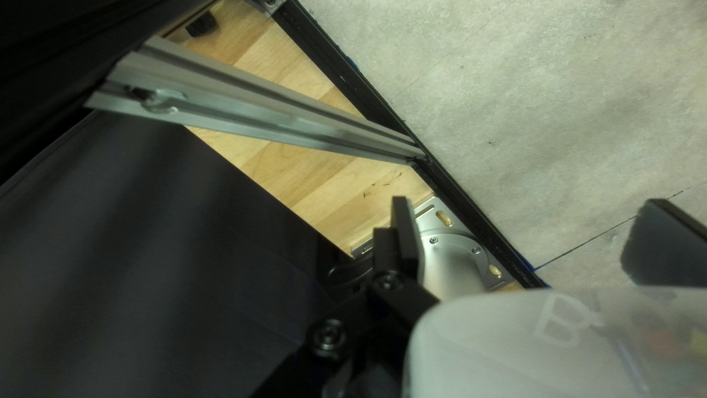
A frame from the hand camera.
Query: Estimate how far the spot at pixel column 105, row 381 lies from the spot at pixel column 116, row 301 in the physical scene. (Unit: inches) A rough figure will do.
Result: Around 3 in.
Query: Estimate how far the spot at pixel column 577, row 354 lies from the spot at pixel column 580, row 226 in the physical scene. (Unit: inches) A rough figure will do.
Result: Around 18 in.
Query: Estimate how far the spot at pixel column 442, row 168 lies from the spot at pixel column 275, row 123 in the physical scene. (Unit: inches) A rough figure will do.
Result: Around 10 in.
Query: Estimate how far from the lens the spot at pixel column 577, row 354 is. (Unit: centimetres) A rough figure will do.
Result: Around 7 cm.
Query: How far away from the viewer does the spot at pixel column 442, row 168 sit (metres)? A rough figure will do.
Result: Around 0.41 m.
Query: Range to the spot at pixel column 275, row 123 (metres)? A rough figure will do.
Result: Around 0.18 m.
